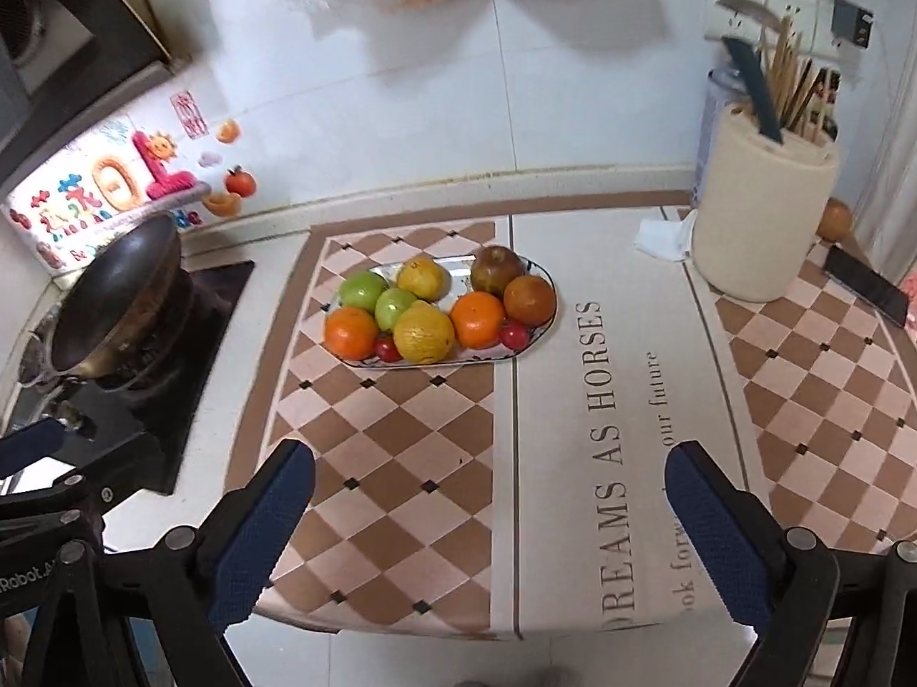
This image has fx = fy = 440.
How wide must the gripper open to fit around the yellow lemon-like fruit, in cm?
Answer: Measured across, the yellow lemon-like fruit comes to 6.6 centimeters.
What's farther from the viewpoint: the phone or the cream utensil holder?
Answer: Between the cream utensil holder and the phone, the one that lies farther from the camera is the phone.
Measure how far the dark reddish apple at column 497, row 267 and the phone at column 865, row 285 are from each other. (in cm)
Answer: The direct distance between the dark reddish apple and the phone works out to 53.8 centimeters.
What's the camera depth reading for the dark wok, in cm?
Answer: Along the camera's viewing axis, the dark wok is 57.0 centimeters out.
